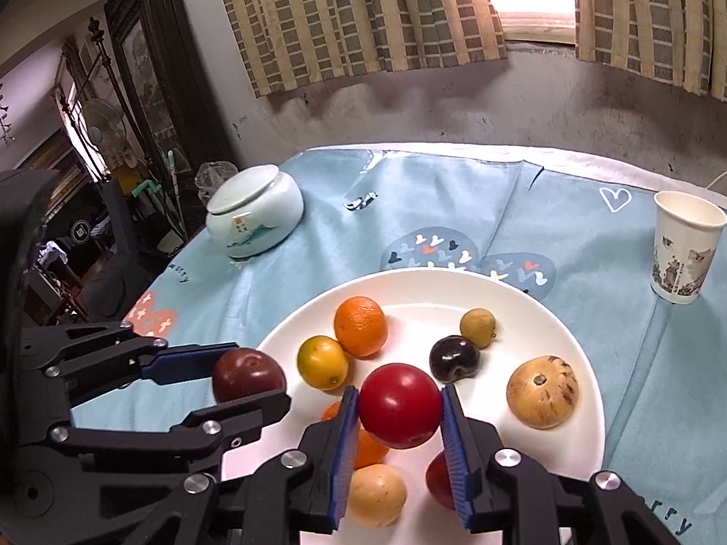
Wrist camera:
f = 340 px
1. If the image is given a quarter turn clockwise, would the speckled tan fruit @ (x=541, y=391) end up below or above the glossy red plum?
Below
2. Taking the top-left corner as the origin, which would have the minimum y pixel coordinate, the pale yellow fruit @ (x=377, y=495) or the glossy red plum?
The glossy red plum
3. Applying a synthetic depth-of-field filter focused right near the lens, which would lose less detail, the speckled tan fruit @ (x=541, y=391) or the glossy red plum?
The glossy red plum
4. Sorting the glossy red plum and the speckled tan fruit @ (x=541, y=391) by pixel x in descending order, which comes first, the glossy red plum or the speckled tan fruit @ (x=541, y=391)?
The speckled tan fruit
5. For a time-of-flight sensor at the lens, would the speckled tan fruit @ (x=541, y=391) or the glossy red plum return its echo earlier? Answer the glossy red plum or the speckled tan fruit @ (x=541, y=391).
The glossy red plum
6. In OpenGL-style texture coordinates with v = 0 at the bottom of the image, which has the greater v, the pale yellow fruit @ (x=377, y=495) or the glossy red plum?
The glossy red plum
